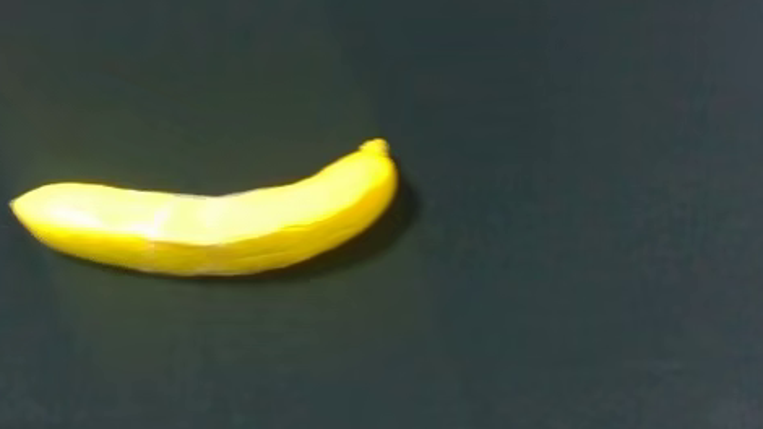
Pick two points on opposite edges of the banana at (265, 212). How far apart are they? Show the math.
Actual size ≈ 17.0 cm
Edges: (43, 243), (393, 195)
Apparent size = sqrt((393 - 43)^2 + (243 - 195)^2) = 353 px
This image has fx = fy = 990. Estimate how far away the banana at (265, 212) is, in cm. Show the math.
Distance from the camera = focal length * actual size / apparent size = 990 * 17.0 / 353 = 47.7 cm
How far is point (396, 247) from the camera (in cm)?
48.4
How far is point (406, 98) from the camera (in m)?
0.56
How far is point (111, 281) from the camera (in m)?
0.47
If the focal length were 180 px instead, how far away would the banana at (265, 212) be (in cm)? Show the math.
Distance from the camera = focal length * actual size / apparent size = 180 * 17.0 / 353 = 8.7 cm
